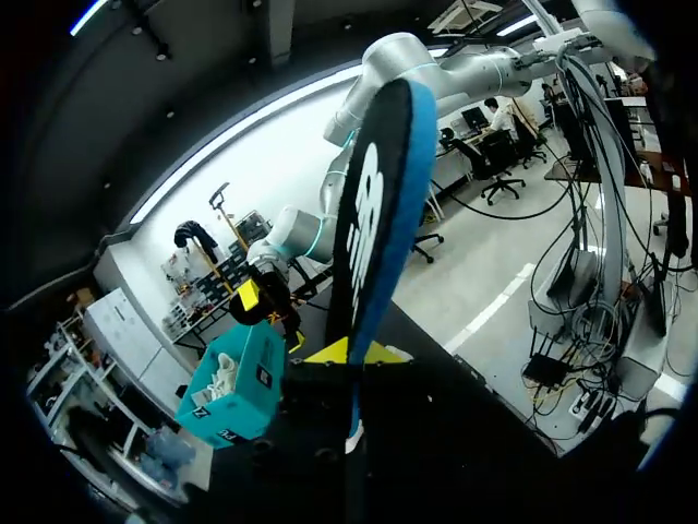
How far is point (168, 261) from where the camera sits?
2.871 metres

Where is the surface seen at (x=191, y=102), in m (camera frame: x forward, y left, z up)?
(2.109, 2.357, 2.234)

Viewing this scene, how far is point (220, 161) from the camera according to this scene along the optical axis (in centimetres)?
283.8

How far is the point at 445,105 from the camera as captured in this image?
315 millimetres

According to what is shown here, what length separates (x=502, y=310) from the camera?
122.2cm

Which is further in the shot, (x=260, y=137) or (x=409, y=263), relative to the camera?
(x=260, y=137)

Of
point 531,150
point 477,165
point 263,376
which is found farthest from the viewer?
point 531,150

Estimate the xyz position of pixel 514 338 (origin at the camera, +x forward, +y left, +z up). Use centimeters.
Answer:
(99.0, -88.7, -45.6)

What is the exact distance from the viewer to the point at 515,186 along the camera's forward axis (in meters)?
2.522

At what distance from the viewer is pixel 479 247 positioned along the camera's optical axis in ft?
6.468

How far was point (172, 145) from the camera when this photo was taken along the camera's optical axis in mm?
2232

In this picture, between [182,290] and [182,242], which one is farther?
[182,290]

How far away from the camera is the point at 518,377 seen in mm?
716

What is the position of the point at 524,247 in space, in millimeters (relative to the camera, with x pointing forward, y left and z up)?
(1549, -1425, 79)

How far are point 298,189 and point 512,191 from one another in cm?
290.7

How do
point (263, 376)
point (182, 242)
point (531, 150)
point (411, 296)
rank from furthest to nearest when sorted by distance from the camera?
1. point (531, 150)
2. point (182, 242)
3. point (411, 296)
4. point (263, 376)

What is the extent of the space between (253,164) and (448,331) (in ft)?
10.581

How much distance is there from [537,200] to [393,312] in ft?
8.186

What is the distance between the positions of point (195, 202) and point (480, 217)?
3.971 meters

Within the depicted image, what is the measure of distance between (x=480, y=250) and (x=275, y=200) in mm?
2717

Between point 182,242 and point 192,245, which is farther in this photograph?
point 192,245

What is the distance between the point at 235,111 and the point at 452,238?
3.321 metres

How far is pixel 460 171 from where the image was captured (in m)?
3.723
